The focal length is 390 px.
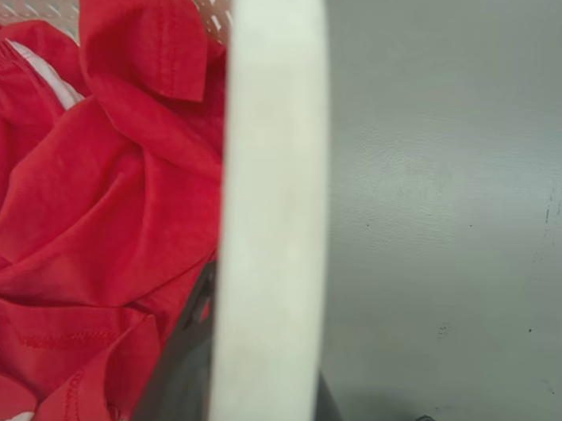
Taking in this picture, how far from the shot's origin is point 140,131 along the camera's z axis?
13.5 centimetres

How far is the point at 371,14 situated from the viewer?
0.316 m

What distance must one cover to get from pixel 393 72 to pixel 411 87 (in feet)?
0.058

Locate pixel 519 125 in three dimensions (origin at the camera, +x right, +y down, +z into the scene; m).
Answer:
(0.176, -0.062, 0.310)

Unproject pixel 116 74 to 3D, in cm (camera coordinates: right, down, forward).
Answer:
(-5.5, -4.5, 13.2)

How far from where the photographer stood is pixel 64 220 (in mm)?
131

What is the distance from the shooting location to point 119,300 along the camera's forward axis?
139 mm

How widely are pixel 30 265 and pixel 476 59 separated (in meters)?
0.325

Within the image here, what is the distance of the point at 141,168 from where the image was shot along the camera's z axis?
0.143 meters

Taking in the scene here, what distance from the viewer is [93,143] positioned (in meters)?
0.134

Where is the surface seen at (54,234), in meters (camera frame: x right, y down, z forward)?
(-0.079, 0.008, 0.130)

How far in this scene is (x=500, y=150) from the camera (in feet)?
1.012

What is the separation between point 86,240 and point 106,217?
0.036 ft

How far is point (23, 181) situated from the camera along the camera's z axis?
0.125 m

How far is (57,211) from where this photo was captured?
12.9cm

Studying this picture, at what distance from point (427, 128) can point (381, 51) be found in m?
0.067

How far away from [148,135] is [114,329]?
0.237 ft
